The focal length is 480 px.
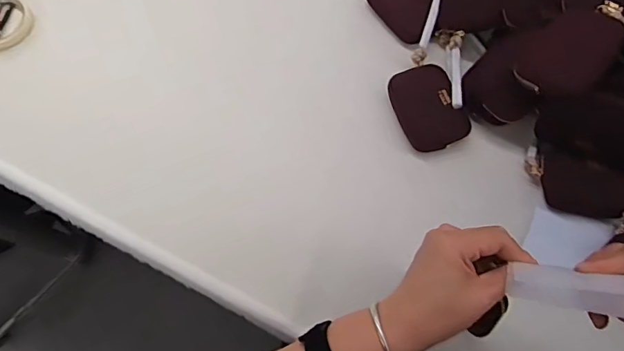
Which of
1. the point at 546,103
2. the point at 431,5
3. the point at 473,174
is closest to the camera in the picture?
the point at 546,103

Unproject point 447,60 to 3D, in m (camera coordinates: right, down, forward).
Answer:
(0.185, -0.157, 0.640)

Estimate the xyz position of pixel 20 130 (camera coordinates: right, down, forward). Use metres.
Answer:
(-0.385, -0.059, 0.654)

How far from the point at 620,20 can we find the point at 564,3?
70mm

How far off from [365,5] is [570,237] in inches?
16.53

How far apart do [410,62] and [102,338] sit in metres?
1.196

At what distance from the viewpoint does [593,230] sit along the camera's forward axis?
21.51 inches

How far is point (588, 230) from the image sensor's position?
1.799 feet

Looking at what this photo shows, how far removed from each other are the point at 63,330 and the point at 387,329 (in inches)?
50.99

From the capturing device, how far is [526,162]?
1.910 ft

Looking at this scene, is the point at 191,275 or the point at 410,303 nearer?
the point at 410,303

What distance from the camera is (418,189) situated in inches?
23.01

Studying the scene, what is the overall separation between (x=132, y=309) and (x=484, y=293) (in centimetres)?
124.5

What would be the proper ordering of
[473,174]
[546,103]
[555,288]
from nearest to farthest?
[555,288] < [546,103] < [473,174]

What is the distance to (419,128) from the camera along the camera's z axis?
60.6 centimetres

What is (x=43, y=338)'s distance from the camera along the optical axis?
1356 millimetres

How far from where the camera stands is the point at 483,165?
591mm

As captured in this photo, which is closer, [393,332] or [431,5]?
[393,332]

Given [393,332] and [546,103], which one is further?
[546,103]

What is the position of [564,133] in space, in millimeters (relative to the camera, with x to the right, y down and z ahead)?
(308, -51, 563)

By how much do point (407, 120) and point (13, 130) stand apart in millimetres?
519

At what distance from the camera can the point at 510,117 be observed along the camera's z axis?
56.5 centimetres

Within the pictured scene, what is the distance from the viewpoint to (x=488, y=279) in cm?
35.3
